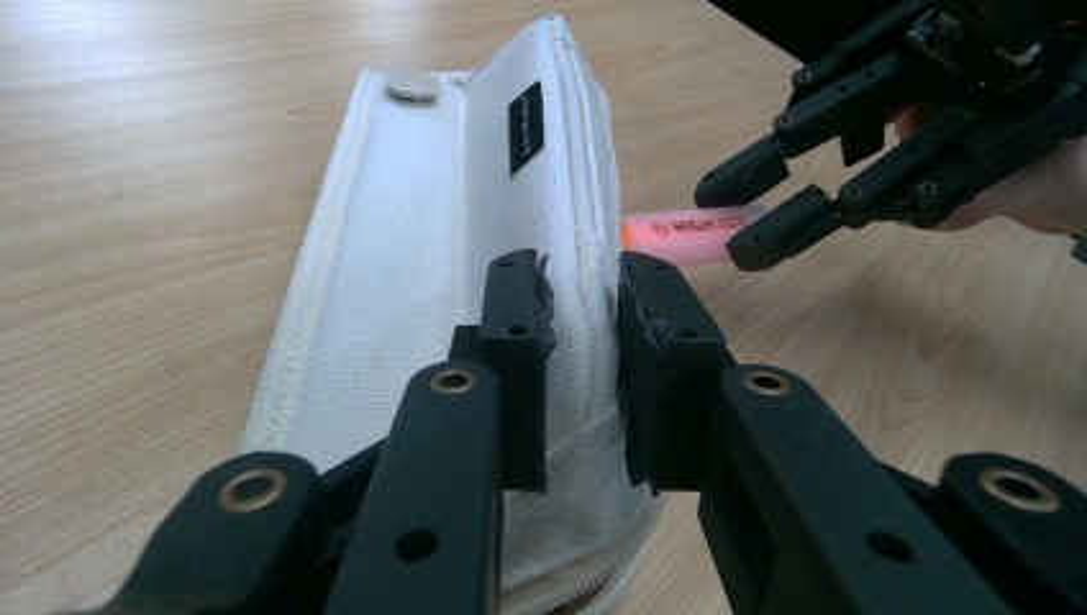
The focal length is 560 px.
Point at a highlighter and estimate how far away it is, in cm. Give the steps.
Pixel: (680, 237)
Opposite edges: (692, 212), (695, 263)
Span in the image = √((695 − 692)² + (263 − 212)²) = 51 px
Real span ≈ 2.1 cm
Distance from the camera = focal length × real span ÷ span in the image = 560 × 2.1 ÷ 51 = 23.1 cm
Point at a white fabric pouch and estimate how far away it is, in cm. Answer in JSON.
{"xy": [398, 244], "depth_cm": 21.1}
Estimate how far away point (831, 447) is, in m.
0.063
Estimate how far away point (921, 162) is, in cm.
19.2
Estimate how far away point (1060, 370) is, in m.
0.313
